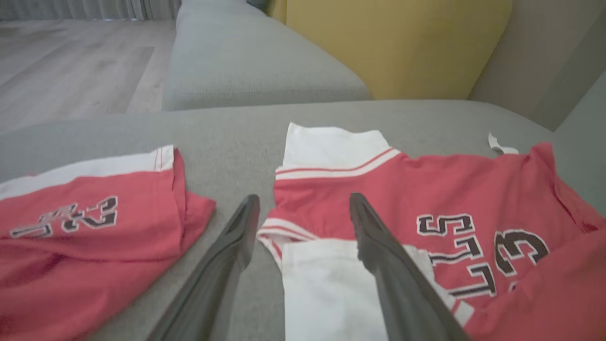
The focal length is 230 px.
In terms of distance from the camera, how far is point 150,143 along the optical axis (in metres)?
0.286

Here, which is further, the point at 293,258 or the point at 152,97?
the point at 152,97

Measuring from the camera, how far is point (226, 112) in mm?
371

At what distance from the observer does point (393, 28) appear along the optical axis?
61.2cm

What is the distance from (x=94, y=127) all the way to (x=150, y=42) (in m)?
2.238

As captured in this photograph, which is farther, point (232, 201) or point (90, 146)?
point (90, 146)

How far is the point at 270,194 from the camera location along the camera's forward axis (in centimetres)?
23.4

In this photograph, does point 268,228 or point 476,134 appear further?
point 476,134

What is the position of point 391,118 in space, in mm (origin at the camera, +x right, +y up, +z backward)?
(153, 109, -401)

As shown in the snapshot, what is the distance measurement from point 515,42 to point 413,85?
0.314 m

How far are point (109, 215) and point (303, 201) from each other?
15.3 cm

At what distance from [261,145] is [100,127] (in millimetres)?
236

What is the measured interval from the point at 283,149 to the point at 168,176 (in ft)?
0.437

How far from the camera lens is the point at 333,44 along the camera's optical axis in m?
0.899

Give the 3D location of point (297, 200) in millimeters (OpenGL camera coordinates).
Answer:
(-6, -18, -222)

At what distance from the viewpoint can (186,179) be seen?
24.0cm

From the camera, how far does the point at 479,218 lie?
9.10 inches

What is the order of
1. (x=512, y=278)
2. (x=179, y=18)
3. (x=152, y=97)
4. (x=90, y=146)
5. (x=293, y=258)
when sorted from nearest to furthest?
(x=293, y=258)
(x=512, y=278)
(x=90, y=146)
(x=152, y=97)
(x=179, y=18)

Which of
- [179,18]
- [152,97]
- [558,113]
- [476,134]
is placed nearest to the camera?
[476,134]

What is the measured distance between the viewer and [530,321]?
0.169 metres

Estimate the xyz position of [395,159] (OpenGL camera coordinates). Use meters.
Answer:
(0.109, 0.025, -0.277)

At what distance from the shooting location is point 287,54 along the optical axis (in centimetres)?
68.7

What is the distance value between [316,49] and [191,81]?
536 millimetres
